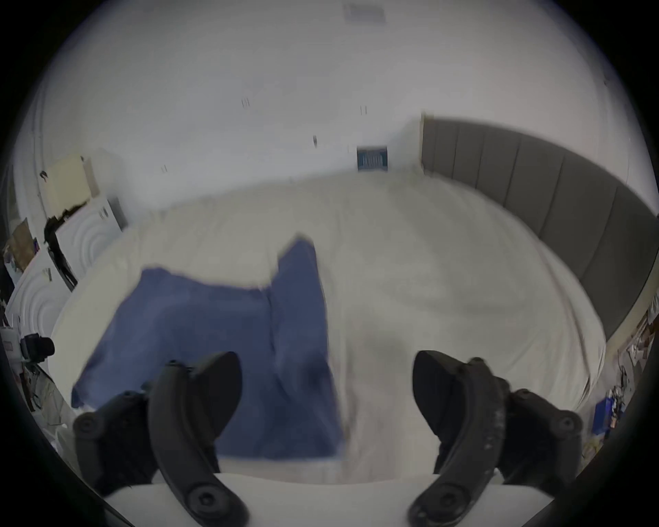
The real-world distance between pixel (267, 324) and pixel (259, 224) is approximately 372 millimetres.
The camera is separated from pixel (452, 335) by 250 millimetres.
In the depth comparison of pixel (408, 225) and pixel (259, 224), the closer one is pixel (408, 225).
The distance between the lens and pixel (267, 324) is 280 millimetres.
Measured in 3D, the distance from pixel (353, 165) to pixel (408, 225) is 709 millimetres.
